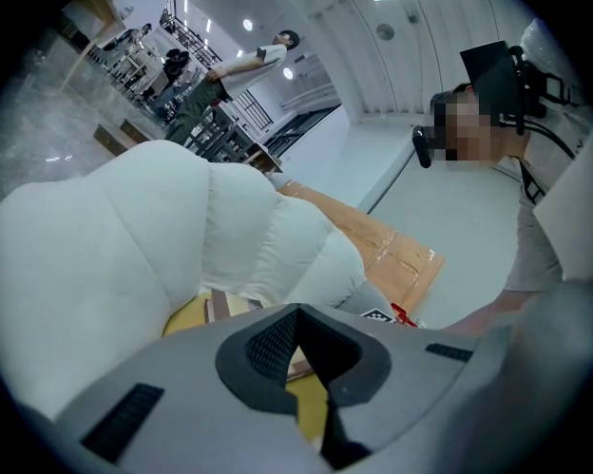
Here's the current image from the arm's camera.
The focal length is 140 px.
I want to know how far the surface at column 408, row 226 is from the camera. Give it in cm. Estimated at 108.7 cm.
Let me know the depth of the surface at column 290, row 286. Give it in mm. 402 mm.
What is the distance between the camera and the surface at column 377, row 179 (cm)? Somewhere near 126.8 cm.
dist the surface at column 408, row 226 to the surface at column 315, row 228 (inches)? The distance is about 44.6 in.
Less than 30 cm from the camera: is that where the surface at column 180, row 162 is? yes
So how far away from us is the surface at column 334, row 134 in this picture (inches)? Maybe 85.3 in.
